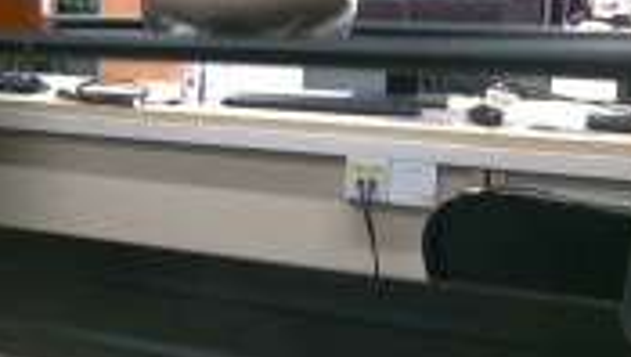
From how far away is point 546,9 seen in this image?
1.771 meters

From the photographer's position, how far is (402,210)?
1588mm

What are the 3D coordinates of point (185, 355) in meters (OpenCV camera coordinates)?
(-0.049, 0.066, 0.292)

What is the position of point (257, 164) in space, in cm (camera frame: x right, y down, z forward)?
(-12.3, -3.0, 162.7)

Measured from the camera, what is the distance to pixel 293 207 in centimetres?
162.8

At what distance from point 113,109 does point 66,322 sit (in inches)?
55.29

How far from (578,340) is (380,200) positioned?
4.304 ft

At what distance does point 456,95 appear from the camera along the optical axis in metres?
1.948

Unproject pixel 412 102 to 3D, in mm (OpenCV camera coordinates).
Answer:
(212, -174, 1842)

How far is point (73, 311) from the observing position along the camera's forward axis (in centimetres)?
30.1

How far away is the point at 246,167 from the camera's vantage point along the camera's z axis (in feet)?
5.356

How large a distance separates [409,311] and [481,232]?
2.578 feet

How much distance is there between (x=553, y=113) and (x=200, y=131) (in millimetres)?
743

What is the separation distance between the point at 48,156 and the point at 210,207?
0.402 m

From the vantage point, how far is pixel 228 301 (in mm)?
287

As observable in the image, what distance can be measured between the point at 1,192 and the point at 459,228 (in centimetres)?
115.6

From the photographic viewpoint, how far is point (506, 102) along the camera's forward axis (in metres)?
1.803

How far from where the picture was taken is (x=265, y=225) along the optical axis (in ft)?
5.401
